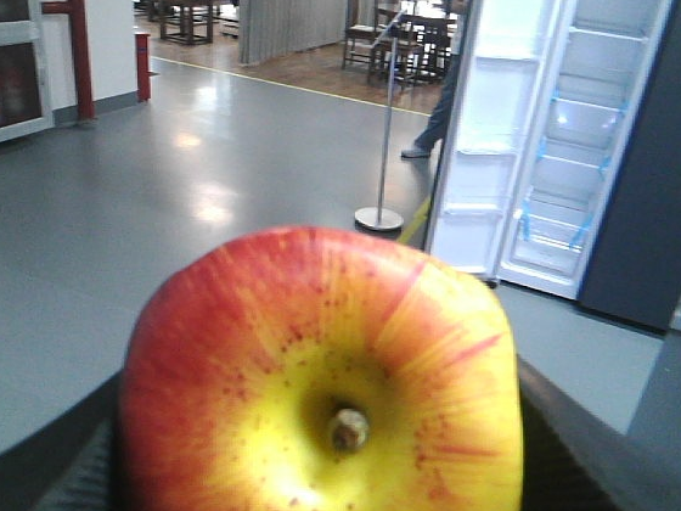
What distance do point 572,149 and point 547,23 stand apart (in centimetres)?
71.9

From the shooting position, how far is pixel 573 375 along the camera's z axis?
2306mm

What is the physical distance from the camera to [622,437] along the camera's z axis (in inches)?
3.84

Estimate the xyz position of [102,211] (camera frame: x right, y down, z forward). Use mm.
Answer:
(-1235, -231, 3115)

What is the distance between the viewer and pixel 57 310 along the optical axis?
7.537ft

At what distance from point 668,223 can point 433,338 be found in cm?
267.0

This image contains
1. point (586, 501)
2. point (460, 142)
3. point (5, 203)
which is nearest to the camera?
point (586, 501)

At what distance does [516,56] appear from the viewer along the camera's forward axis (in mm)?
2287

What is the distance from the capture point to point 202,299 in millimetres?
93

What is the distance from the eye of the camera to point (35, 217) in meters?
2.978

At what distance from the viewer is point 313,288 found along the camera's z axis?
0.307 ft

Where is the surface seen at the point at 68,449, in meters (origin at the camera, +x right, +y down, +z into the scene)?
(-0.038, 0.027, 0.085)

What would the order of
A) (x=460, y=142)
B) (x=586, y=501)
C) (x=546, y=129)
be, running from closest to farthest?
(x=586, y=501)
(x=460, y=142)
(x=546, y=129)

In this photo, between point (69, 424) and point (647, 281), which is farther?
point (647, 281)

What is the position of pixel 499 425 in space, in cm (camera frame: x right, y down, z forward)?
(2.4, 2.6, 9.2)

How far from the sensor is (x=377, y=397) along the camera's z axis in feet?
0.313

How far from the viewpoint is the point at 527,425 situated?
3.83 inches

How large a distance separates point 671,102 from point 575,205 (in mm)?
737

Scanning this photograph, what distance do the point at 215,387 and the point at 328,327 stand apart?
0.063 feet

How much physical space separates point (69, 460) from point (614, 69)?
2.891 metres

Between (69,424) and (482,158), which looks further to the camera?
(482,158)

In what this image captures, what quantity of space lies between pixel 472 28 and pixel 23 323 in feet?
6.435

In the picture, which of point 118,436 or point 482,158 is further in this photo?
point 482,158
